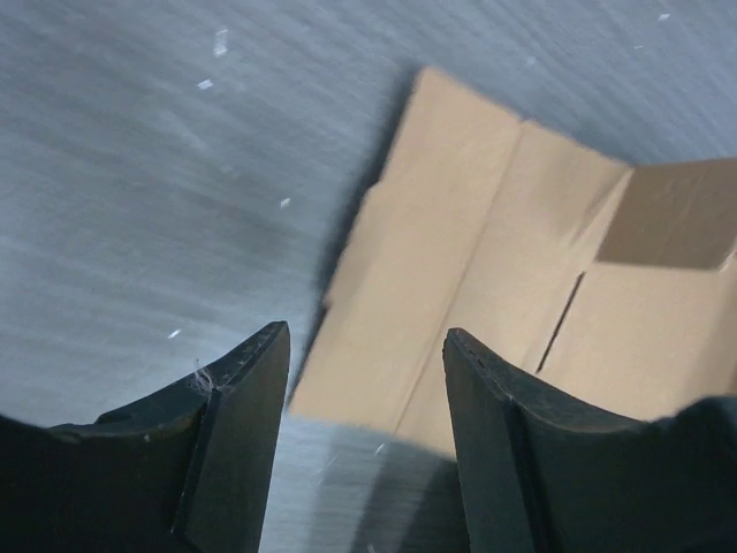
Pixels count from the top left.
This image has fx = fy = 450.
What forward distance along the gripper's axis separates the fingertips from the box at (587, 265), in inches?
Approximately 3.0 inches.
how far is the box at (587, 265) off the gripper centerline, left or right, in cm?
That's 11.8 centimetres right.
